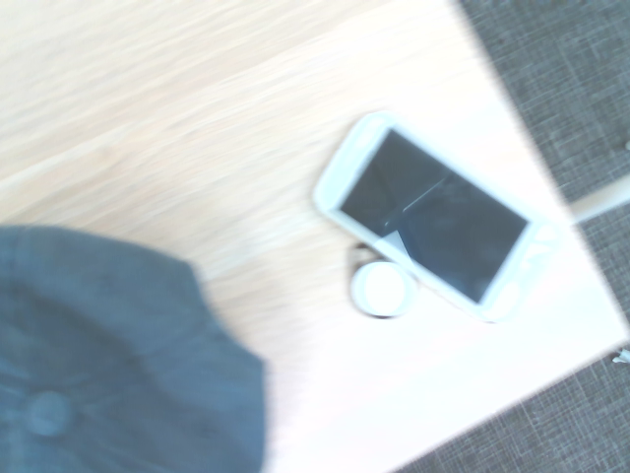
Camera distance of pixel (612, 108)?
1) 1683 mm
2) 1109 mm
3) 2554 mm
2
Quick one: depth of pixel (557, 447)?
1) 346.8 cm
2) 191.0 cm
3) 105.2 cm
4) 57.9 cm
3
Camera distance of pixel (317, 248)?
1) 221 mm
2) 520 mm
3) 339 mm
3
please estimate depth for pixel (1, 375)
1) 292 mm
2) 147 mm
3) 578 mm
1
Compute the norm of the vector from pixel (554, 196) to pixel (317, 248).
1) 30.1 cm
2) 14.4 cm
2
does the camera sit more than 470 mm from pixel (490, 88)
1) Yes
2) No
2
